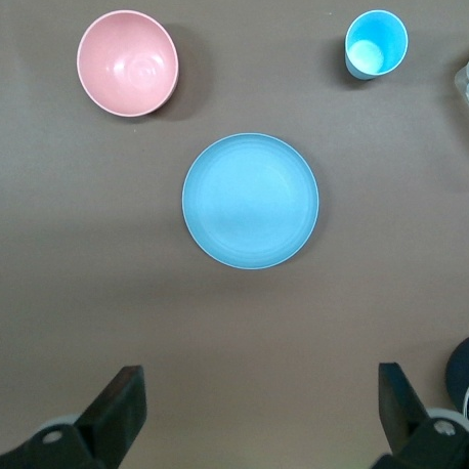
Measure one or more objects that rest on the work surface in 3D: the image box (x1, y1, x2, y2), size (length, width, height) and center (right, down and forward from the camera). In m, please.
- blue cup: [345, 10, 409, 80]; [0.080, 0.074, 0.063]; [0.184, -0.247, 0.506] m
- pink bowl: [77, 10, 178, 117]; [0.131, 0.124, 0.052]; [-0.143, -0.235, 0.567] m

